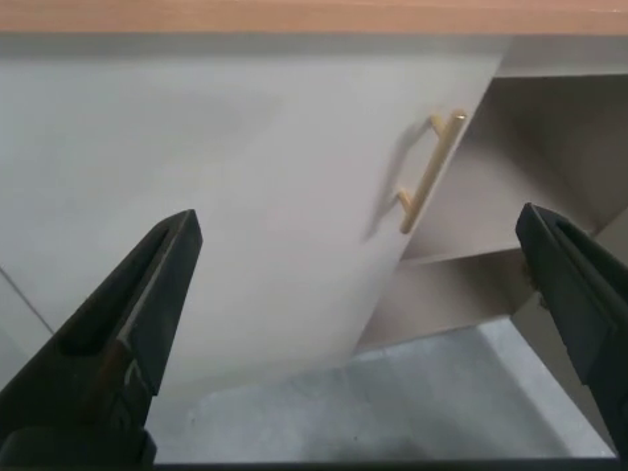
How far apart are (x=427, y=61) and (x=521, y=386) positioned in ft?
3.063

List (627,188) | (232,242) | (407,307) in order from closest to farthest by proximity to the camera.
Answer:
(232,242) < (627,188) < (407,307)

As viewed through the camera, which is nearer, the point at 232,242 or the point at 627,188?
the point at 232,242

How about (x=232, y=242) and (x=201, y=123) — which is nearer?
(x=201, y=123)

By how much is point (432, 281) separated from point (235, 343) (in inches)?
19.33

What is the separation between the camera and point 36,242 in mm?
336

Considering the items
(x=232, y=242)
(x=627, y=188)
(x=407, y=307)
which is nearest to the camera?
(x=232, y=242)

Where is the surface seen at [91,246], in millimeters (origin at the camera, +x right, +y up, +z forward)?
(-182, -9, 357)

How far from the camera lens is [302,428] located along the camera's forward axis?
828 mm

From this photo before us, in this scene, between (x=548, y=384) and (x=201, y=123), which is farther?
(x=548, y=384)

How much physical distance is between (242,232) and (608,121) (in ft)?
1.933

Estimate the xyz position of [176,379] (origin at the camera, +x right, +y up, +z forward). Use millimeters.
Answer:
(-206, -215, 649)

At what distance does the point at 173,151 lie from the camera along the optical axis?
301mm

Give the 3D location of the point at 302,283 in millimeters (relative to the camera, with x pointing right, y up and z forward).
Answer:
(-14, -57, 511)

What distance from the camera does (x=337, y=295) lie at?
0.567 m

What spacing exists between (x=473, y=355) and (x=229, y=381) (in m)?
0.596

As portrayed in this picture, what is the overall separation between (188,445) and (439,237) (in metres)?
0.566

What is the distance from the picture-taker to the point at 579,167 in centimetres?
69.7

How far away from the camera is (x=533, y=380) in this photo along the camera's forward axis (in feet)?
3.291

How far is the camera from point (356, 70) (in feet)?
0.940

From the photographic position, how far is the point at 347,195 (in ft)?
1.294

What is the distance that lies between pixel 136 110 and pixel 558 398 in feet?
3.602

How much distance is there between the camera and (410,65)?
0.295m
